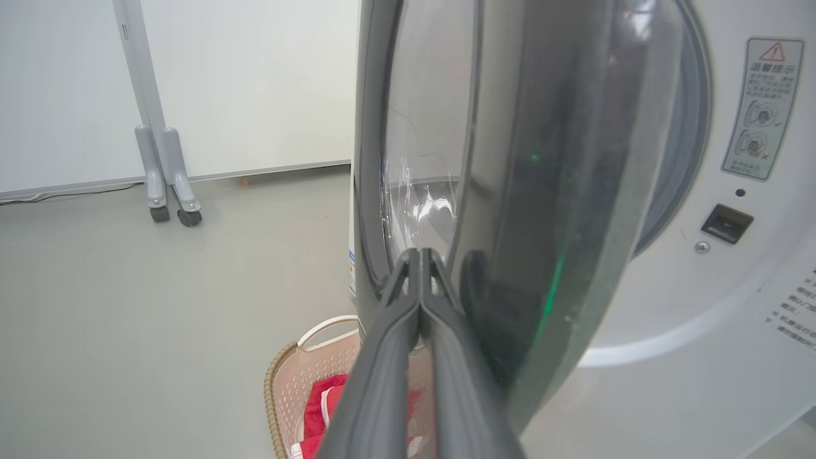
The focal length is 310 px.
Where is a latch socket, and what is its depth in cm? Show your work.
Location: (727, 224)
Edge pixels: (720, 238), (734, 209)
Apparent span = sqrt((734 - 720)^2 + (238 - 209)^2) = 32 px
True span: about 1.9 cm
Distance = focal length * true span / apparent span = 310 * 1.9 / 32 = 18.4 cm
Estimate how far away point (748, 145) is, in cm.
16.7
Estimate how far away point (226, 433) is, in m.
0.45
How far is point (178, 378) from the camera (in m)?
0.51
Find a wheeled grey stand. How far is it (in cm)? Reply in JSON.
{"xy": [159, 183], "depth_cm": 82.3}
